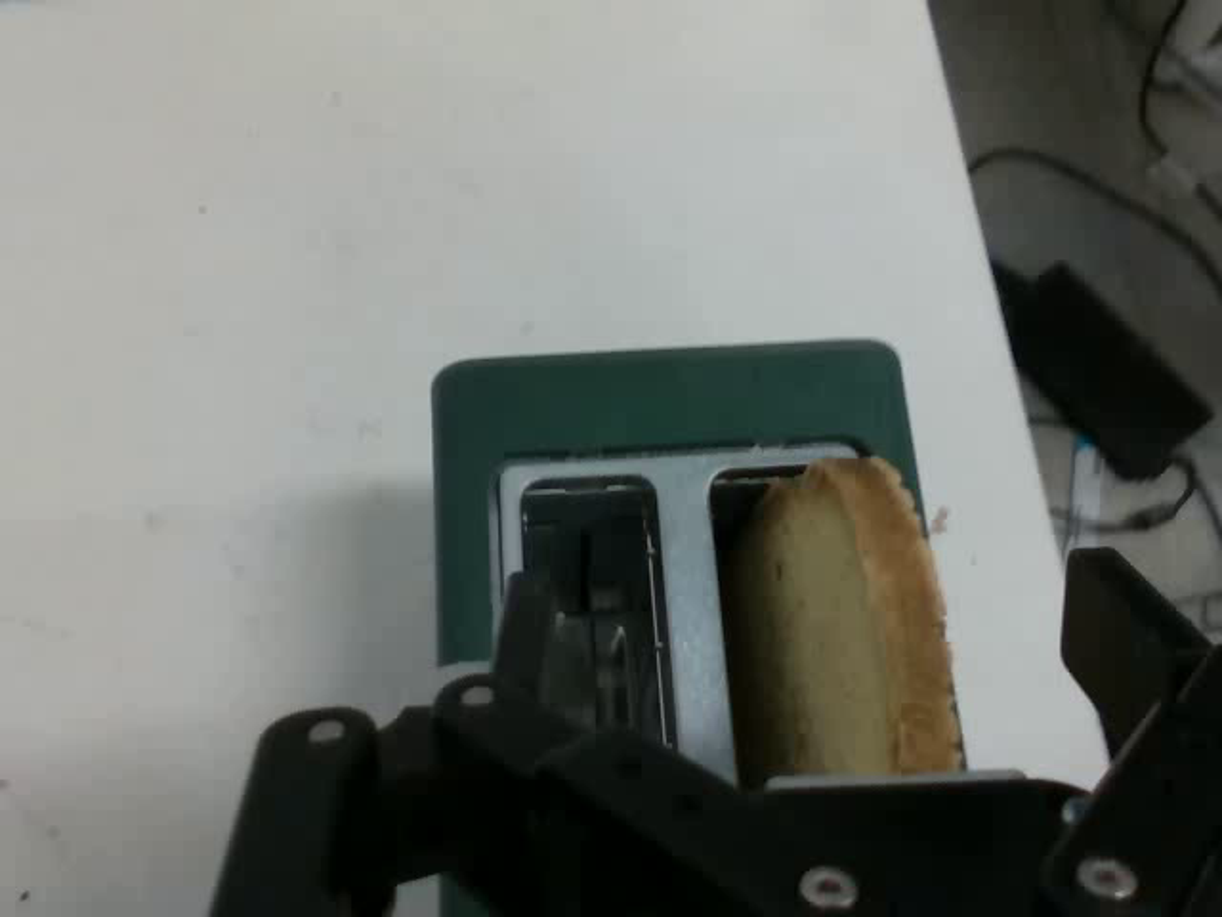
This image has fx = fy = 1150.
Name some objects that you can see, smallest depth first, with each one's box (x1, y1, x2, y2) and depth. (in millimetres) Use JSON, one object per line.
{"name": "bread slice", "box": [722, 458, 962, 787], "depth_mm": 261}
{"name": "black power adapter", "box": [993, 260, 1212, 480], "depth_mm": 1131}

